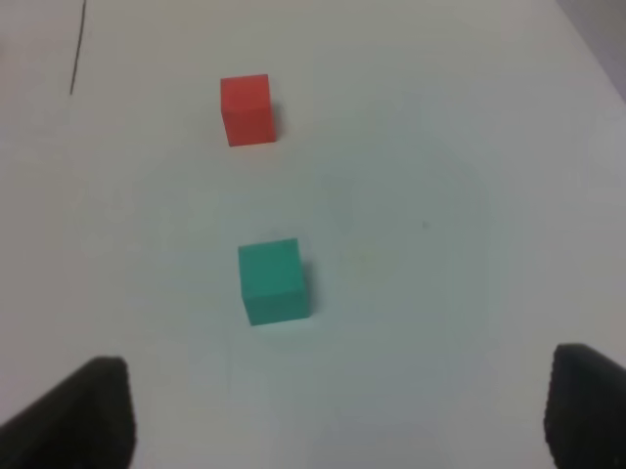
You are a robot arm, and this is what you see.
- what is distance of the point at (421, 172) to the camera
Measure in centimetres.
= 49.4
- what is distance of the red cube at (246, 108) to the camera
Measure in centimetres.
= 47.8
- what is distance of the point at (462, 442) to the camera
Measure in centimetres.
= 35.6
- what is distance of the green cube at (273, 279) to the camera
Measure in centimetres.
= 38.1
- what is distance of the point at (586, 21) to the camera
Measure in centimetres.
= 60.4
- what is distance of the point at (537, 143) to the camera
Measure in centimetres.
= 51.3
